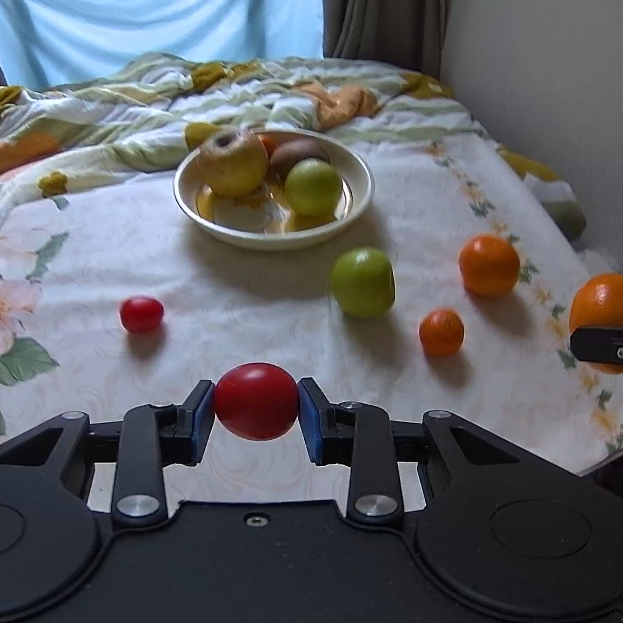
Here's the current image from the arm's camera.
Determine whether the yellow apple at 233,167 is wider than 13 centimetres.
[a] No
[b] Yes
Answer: a
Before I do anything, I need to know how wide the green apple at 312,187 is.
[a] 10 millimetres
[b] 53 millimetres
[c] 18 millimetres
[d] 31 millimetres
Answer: b
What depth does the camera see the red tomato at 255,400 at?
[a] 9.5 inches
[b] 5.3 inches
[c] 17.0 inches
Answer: b
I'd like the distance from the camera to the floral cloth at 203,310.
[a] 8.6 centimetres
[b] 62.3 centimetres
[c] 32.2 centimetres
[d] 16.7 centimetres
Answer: c
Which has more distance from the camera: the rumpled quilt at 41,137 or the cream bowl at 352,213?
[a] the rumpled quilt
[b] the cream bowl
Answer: a
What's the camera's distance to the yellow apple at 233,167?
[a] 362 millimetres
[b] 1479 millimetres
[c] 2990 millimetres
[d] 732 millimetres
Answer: a
